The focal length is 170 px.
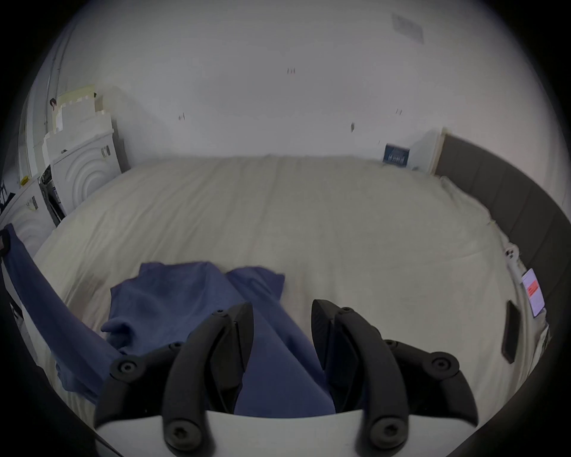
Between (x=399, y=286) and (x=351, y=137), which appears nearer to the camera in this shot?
(x=399, y=286)

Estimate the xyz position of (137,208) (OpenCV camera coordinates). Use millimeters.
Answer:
(-437, -59, 372)

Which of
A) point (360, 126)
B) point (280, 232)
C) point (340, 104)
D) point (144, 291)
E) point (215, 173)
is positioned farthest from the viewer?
point (360, 126)

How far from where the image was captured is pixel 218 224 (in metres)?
0.32

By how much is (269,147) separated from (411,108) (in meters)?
0.87

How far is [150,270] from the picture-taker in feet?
0.69

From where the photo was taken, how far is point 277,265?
0.819 ft

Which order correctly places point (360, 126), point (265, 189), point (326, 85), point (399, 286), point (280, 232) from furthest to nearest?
1. point (360, 126)
2. point (326, 85)
3. point (265, 189)
4. point (280, 232)
5. point (399, 286)

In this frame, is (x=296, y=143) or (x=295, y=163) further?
(x=296, y=143)

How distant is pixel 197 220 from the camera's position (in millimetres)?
329

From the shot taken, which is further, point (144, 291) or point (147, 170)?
point (147, 170)

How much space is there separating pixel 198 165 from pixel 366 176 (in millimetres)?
700

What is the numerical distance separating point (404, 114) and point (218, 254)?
1108mm

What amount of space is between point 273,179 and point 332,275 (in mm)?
370

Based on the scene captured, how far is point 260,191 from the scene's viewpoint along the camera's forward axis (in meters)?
0.44

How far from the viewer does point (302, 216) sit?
34.9 cm

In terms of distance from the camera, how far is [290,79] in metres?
0.62

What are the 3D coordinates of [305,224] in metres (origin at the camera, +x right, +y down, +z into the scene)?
(0.039, -0.008, 0.328)

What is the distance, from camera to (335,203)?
1.303ft

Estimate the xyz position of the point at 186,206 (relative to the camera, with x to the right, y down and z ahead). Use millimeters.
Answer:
(-247, -55, 376)

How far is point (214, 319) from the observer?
0.256 ft

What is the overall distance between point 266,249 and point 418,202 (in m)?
0.48

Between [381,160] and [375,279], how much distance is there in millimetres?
886
